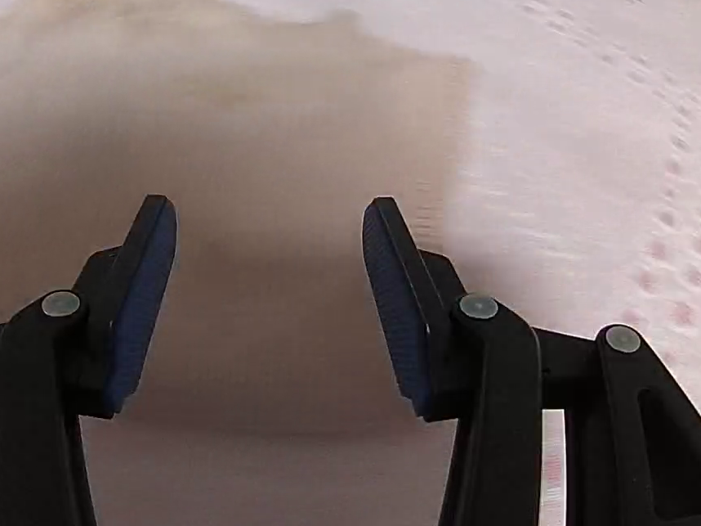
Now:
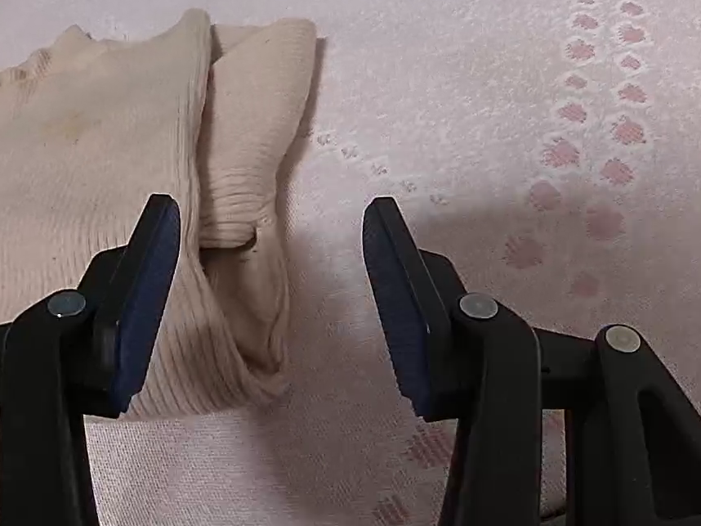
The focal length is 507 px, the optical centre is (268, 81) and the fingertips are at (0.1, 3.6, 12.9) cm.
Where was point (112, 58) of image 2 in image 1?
[250, 29]
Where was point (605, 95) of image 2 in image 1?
[690, 211]
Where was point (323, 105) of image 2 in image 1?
[473, 148]
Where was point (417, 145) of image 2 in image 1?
[552, 210]
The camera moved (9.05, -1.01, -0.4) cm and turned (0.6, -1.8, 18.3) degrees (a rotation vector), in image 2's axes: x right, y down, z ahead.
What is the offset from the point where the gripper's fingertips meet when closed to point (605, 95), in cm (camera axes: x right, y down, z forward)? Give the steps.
In image 1: (690, 211)
Lens distortion: too large to triangulate
Estimated depth: about 18.9 cm
Right of the camera: about 14.9 cm
Down from the camera: about 0.6 cm
From the fingertips = (right, down, depth) - fingertips = (14.9, 0.6, 18.9) - (0.1, 3.6, 12.9) = (14.8, -3.0, 6.0) cm
Between the fingers? no
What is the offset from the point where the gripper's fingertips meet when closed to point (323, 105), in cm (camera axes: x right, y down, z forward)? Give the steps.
In image 1: (473, 148)
Lens distortion: too large to triangulate
Estimated depth: about 23.9 cm
Right of the camera = (x - centre x) * depth / focal length = (323 - 268) * 23.9 / 507 = 2.6 cm
Down from the camera = (y - centre y) * depth / focal length = (105 - 81) * 23.9 / 507 = 1.1 cm
From the fingertips = (right, down, depth) - fingertips = (2.6, 1.1, 23.9) - (0.1, 3.6, 12.9) = (2.5, -2.5, 11.0) cm
Between the fingers? no
